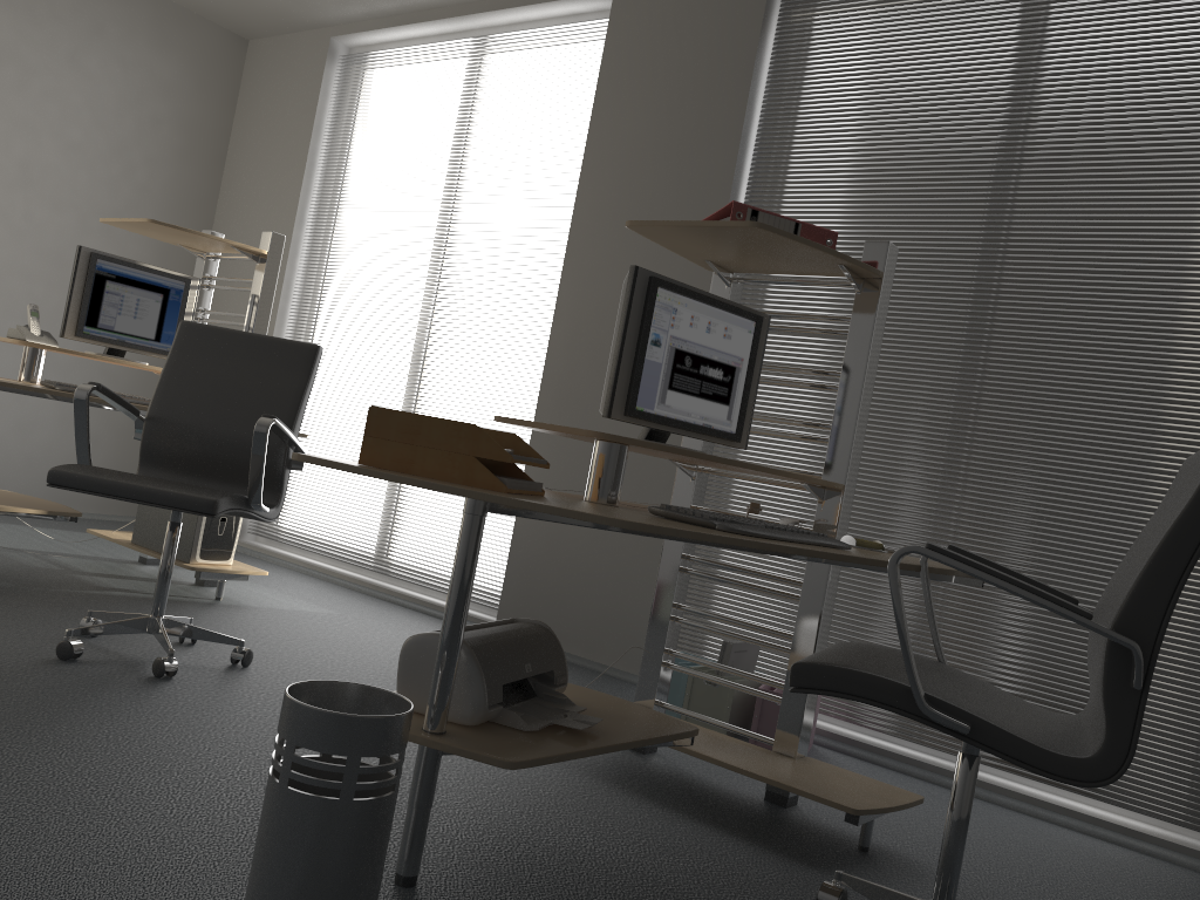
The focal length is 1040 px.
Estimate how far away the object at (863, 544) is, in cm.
267.1
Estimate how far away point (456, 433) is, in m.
2.037
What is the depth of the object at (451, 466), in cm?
206.6
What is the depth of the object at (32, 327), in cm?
407.4
